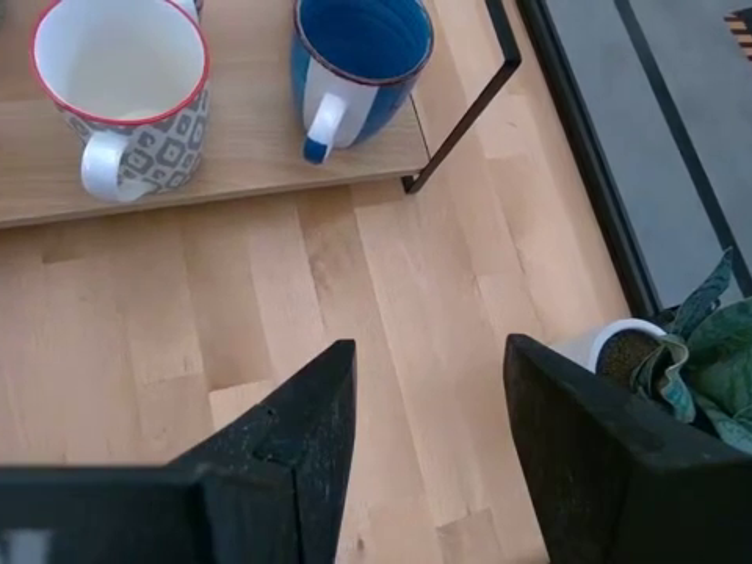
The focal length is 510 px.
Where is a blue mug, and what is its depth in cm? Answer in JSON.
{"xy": [364, 39], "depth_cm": 34.7}
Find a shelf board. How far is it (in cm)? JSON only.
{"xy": [22, 190], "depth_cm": 31.7}
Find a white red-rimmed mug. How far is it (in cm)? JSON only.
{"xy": [119, 49], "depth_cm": 27.1}
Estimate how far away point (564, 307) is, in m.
0.449
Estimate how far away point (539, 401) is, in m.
0.085
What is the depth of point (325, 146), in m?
0.312
